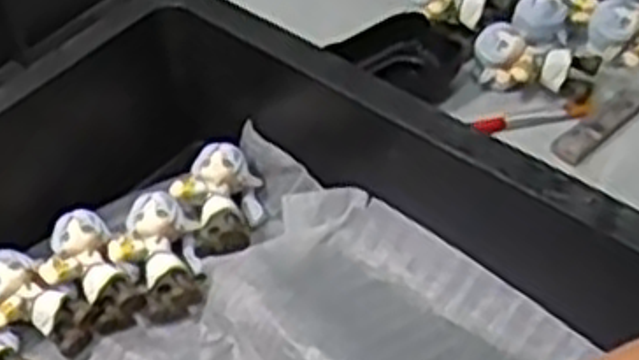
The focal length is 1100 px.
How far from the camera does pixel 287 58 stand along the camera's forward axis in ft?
1.649

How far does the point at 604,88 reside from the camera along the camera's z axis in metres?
0.586

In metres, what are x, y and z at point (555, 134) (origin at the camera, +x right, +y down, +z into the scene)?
(0.120, -0.023, 0.574)

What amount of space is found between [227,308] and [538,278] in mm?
132

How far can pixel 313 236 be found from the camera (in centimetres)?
50.9

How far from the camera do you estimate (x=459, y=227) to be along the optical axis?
47.5 centimetres

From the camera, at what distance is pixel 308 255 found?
1.642ft

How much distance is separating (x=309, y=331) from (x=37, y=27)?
0.268 m

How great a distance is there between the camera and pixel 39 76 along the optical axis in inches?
19.30

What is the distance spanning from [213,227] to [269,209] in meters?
0.037

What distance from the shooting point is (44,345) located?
1.621ft

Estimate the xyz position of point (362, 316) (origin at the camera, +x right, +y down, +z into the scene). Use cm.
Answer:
(1.8, 5.9, 47.2)

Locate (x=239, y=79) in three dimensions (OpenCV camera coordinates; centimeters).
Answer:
(-3.9, -4.8, 53.0)

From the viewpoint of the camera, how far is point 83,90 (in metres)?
0.538

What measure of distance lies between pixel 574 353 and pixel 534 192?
7.2 cm

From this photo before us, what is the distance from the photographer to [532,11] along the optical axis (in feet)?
1.965

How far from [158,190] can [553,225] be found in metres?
0.196
